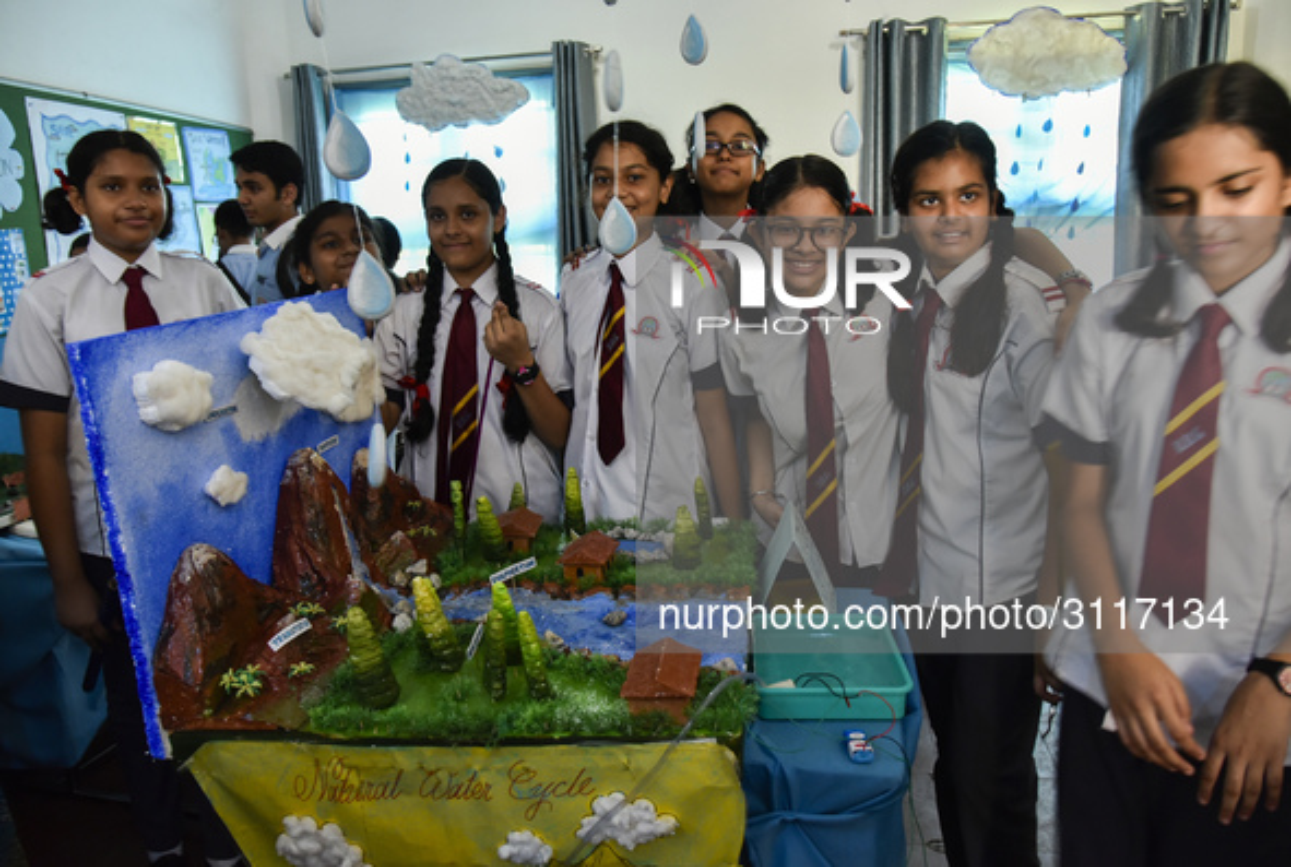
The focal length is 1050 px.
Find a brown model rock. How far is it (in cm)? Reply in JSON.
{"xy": [313, 536], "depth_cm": 182.9}
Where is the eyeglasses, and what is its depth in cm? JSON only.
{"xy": [798, 230], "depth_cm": 182.6}
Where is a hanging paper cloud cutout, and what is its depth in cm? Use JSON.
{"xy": [457, 94], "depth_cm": 224.5}
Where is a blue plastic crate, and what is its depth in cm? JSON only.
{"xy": [831, 673], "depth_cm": 158.6}
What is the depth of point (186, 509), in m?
1.63
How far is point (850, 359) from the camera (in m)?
1.73
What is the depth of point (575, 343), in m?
2.24
